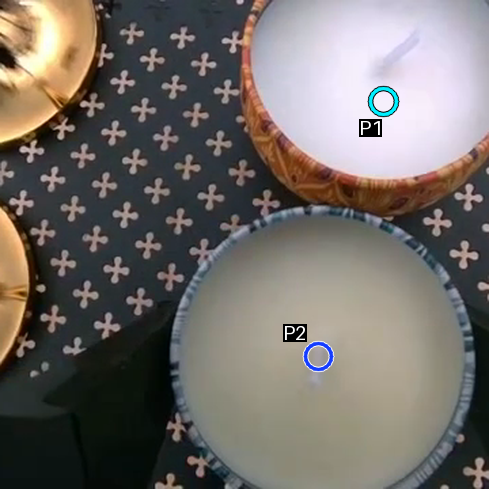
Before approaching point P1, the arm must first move 1.2 cm right and 5.3 cm up.
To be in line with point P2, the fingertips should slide 0.2 cm left.
